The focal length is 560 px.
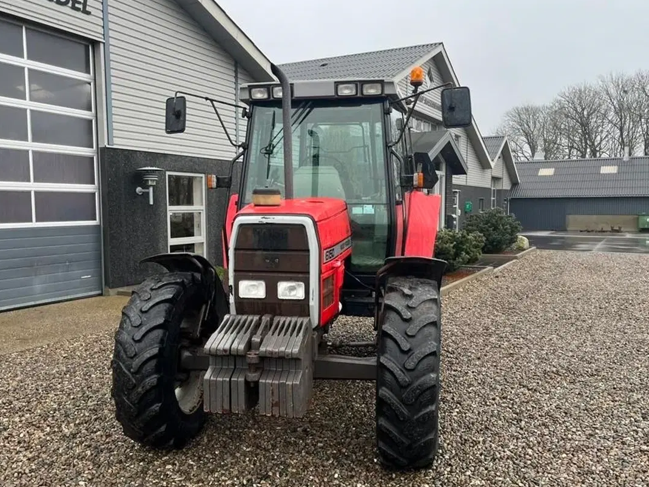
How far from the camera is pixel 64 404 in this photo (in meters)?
4.31

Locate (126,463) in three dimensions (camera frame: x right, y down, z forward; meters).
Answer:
(-1.20, 1.33, 3.35)

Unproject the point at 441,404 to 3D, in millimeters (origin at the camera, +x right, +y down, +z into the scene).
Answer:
(915, 1256, 4399)

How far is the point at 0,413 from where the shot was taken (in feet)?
13.4

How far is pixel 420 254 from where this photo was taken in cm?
474

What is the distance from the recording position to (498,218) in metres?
15.8

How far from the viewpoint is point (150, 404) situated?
3229mm

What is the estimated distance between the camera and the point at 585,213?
109ft

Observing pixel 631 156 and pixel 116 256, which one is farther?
pixel 631 156

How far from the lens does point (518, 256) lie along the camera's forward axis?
15390 millimetres

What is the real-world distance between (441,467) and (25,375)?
12.4 feet

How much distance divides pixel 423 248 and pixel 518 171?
3405 centimetres

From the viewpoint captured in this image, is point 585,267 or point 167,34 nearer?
point 167,34

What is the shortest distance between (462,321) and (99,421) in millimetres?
4921

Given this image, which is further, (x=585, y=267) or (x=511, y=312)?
(x=585, y=267)

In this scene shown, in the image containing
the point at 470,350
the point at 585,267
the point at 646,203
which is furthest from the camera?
the point at 646,203

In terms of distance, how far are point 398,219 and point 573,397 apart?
2.10 metres

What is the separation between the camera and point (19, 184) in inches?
298

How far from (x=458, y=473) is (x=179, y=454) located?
1.70 metres

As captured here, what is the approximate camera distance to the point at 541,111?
49.5 meters

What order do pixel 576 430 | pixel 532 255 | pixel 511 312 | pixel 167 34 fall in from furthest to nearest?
pixel 532 255 → pixel 167 34 → pixel 511 312 → pixel 576 430

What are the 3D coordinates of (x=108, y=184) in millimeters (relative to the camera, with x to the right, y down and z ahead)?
(-3369, -928, 8652)

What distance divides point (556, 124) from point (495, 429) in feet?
160
